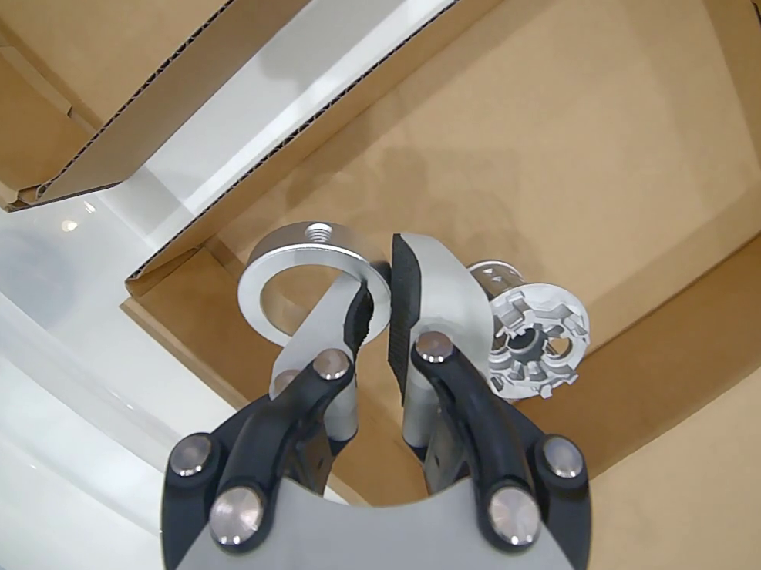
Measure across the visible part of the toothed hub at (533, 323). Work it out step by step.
Real size ≈ 5.8 cm
Edges: (526, 282), (547, 398)
Size in the image = √((547 − 526)² + (398 − 282)²) = 118 px
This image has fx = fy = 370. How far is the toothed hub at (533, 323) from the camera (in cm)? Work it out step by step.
Depth = focal length × real size / size in the image = 370 × 5.8 / 118 = 18.2 cm
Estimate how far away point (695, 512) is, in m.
0.193
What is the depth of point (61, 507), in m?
0.242
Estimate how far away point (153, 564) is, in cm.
26.5
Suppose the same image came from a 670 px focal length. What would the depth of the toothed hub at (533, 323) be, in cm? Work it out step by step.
Depth = focal length × real size / size in the image = 670 × 5.8 / 118 = 32.9 cm
